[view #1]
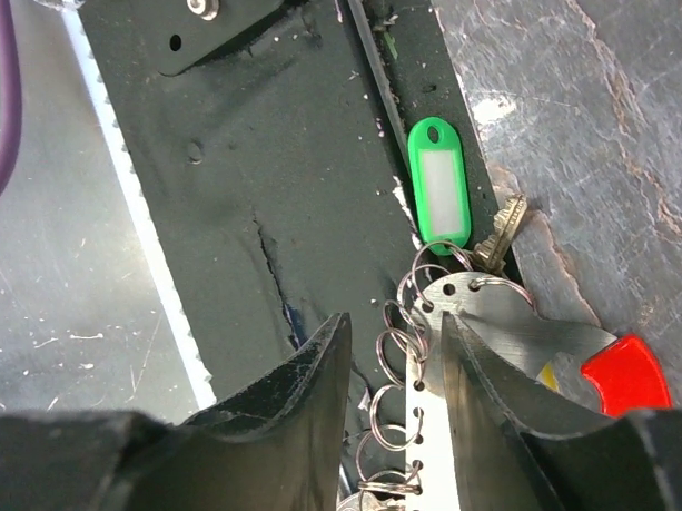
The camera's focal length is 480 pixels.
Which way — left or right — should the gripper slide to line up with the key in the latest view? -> Right
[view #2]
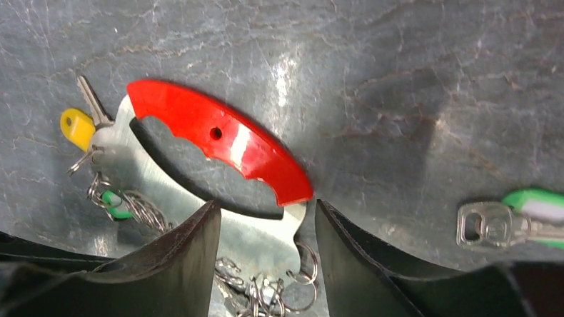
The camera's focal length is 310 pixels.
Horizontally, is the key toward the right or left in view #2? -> Left
